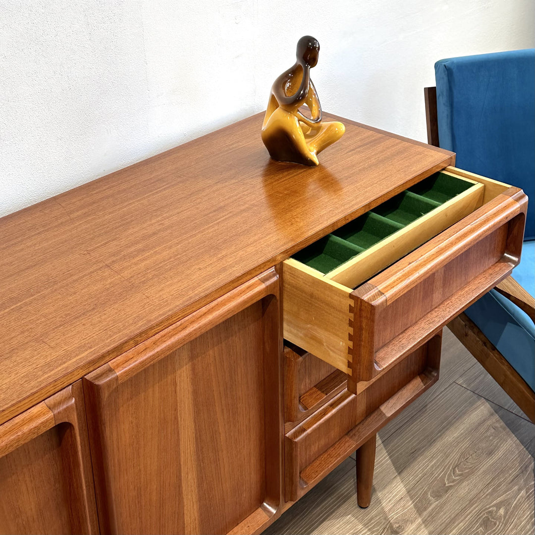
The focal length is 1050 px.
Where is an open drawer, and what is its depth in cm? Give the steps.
Position in the image: (401, 272)
Opposite edges: (294, 342), (522, 192)
Size in pixels = sqrt((522 - 294)^2 + (342 - 192)^2) = 273 px
Physical size ≈ 46.4 cm
Distance from the camera = focal length * physical size / size in pixels = 1050 * 46.4 / 273 = 178.5 cm
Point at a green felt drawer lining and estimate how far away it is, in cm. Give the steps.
Position in the image: (381, 222)
Opposite edges: (306, 263), (460, 179)
Size in pixels = sqrt((460 - 306)^2 + (263 - 179)^2) = 175 px
Physical size ≈ 32.0 cm
Distance from the camera = focal length * physical size / size in pixels = 1050 * 32.0 / 175 = 192.0 cm
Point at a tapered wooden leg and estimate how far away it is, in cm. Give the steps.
Position in the image: (365, 471)
Opposite edges: (362, 507), (373, 434)
Size in pixels = sqrt((373 - 362)^2 + (507 - 434)^2) = 74 px
Physical size ≈ 15.4 cm
Distance from the camera = focal length * physical size / size in pixels = 1050 * 15.4 / 74 = 218.5 cm
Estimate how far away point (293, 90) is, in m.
1.91
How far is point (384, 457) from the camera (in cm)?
240.4
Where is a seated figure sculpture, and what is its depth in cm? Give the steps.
Position in the image: (289, 118)
Opposite edges: (295, 162), (301, 37)
Size in pixels = sqrt((301 - 295)^2 + (162 - 37)^2) = 125 px
Physical size ≈ 23.0 cm
Distance from the camera = focal length * physical size / size in pixels = 1050 * 23.0 / 125 = 193.2 cm
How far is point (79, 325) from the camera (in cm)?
155.9
